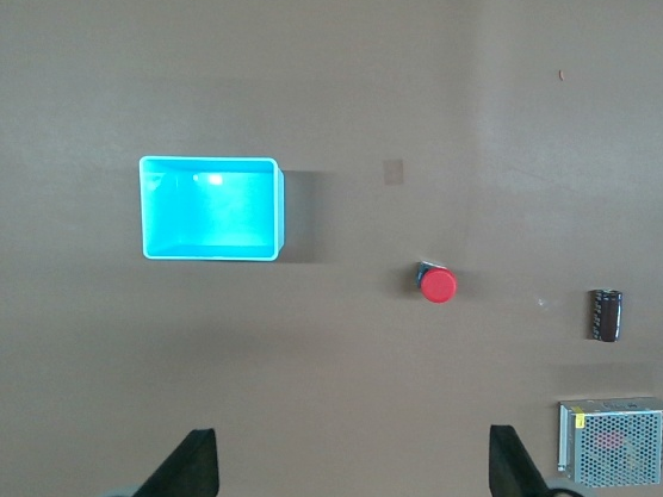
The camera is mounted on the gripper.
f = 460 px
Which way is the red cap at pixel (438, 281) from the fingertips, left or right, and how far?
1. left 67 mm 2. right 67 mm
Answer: 2
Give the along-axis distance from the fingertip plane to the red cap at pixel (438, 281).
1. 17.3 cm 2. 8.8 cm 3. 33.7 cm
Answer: 3
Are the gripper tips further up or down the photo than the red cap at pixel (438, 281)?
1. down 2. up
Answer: 1
